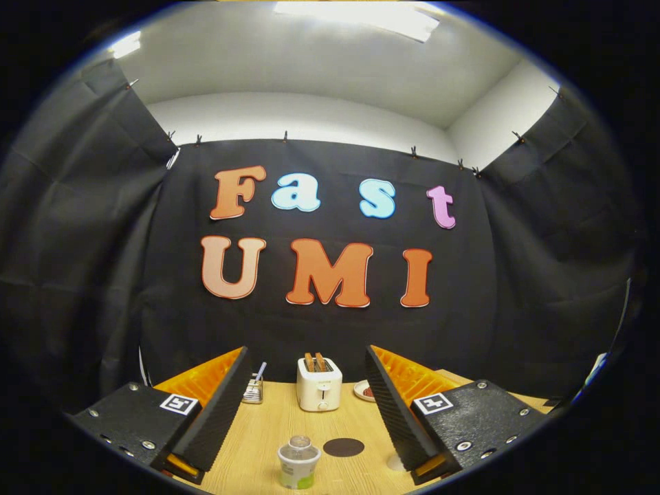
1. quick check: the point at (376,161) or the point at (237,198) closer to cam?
The point at (237,198)
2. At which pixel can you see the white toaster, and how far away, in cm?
(319,385), 51.1 centimetres
